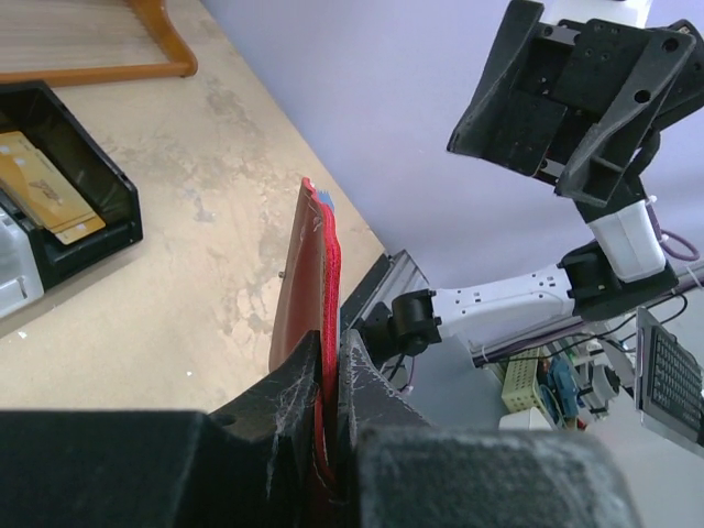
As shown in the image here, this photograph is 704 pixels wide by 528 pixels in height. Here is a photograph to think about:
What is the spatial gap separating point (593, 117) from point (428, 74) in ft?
1.88

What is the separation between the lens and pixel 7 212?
1.165ft

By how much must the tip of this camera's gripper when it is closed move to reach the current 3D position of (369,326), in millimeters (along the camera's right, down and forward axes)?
(28, 75, 585)

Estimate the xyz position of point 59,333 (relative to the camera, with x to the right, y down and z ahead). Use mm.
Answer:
(-291, 65, 414)

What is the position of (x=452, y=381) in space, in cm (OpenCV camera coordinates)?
(19.8, 23.6, 89.0)

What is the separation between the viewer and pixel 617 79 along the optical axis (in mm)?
252

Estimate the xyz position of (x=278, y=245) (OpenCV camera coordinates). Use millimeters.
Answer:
(-128, -36, 695)

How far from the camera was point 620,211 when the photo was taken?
0.43m

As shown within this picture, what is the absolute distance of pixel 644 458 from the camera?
9.553ft

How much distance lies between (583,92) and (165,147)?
0.55m

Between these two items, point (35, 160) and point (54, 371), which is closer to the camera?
point (54, 371)

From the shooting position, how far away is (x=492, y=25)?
705 mm

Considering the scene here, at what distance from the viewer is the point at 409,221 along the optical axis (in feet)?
3.05

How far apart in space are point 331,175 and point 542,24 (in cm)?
65.7

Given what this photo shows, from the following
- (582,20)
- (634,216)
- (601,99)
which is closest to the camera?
(601,99)

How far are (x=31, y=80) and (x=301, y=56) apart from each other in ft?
1.75

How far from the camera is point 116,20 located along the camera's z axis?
2.117 ft

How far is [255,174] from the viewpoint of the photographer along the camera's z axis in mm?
731

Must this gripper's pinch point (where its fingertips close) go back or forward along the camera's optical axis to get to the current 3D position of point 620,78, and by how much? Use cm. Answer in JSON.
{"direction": "forward", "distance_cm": 10.3}

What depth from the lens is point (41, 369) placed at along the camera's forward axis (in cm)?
39.1

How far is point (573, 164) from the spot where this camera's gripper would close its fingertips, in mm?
158

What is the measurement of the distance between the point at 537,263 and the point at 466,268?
14.4 centimetres

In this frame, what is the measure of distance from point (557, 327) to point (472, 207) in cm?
31.1

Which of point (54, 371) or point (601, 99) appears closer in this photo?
point (601, 99)

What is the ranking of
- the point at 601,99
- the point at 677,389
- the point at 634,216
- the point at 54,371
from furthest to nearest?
the point at 677,389
the point at 634,216
the point at 54,371
the point at 601,99

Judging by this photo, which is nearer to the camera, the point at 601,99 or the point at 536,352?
the point at 601,99

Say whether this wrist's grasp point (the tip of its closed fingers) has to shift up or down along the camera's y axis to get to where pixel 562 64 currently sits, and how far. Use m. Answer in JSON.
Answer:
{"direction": "up", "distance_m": 0.155}
